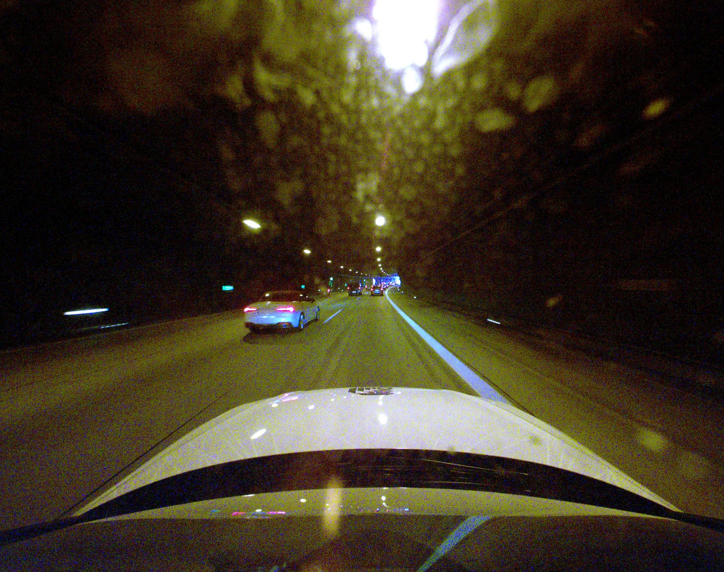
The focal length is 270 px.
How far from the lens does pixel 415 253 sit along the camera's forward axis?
3235 cm

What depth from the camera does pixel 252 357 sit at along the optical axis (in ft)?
19.4

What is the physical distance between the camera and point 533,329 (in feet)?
26.3

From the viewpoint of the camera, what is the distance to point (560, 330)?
24.9 feet

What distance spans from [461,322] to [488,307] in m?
2.56

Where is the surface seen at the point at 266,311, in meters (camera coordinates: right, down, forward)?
(-2.84, 0.77, 7.65)

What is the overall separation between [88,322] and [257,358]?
31.1ft

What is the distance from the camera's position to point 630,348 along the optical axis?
5461 millimetres

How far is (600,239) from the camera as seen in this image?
6184 mm

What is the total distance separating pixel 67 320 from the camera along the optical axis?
9.58 m

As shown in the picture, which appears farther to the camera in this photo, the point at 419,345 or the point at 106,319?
the point at 106,319

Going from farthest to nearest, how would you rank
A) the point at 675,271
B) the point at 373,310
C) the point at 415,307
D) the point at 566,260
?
the point at 415,307 → the point at 373,310 → the point at 566,260 → the point at 675,271

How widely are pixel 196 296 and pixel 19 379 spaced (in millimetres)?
12768

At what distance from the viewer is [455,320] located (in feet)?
37.4

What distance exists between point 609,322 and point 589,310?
1.89 ft

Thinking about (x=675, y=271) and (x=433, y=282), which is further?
(x=433, y=282)

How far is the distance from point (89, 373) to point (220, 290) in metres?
15.4

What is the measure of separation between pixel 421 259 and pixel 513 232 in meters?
17.2

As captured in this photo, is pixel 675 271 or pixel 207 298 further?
pixel 207 298

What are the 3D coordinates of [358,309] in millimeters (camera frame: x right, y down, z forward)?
(-586, 1582, 17664)

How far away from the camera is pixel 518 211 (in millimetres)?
9530

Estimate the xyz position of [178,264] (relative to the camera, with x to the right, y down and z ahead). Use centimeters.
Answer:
(-1062, -111, 1528)

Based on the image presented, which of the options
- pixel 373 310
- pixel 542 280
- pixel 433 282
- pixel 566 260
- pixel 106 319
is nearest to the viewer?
pixel 566 260
